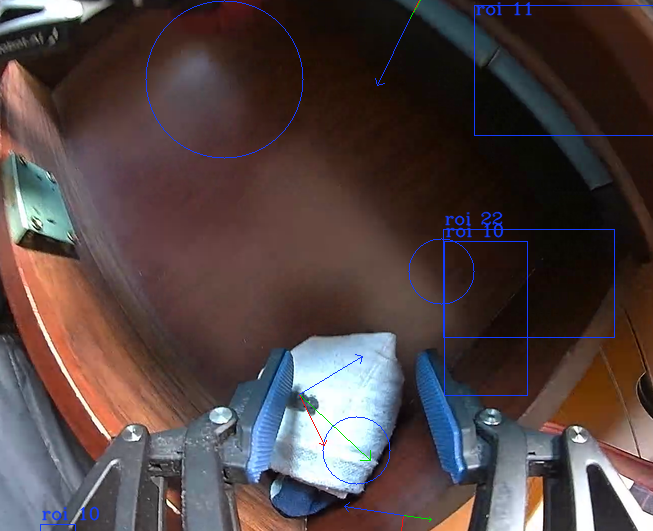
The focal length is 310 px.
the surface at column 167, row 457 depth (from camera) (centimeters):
6.0
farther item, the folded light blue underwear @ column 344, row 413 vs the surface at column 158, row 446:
folded light blue underwear @ column 344, row 413
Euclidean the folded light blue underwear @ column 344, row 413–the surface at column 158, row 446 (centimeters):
7.1
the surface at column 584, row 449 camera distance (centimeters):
4.7
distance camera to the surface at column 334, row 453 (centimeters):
10.2
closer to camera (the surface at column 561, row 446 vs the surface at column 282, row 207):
surface at column 561, row 446
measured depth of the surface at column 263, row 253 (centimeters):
14.7
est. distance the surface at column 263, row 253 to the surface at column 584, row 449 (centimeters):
14.7
